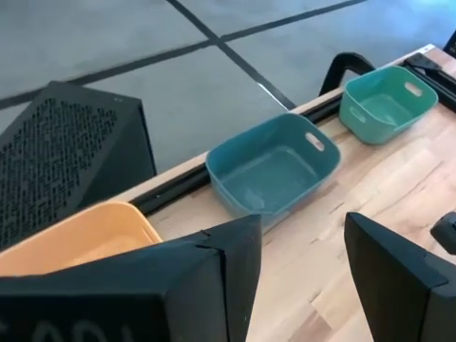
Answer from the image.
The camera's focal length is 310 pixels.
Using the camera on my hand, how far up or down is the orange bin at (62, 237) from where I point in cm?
9.4 down
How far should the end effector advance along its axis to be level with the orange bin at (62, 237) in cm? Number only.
14.6
